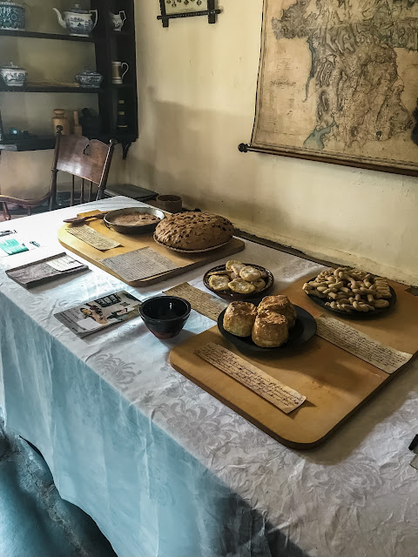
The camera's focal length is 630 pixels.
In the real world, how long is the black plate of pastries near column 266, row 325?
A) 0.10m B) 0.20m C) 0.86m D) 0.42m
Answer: B
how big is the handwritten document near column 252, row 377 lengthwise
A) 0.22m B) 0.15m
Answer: A
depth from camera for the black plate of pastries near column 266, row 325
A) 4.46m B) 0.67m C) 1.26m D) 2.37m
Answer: C
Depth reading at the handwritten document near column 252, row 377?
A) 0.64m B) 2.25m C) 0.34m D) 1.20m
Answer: D
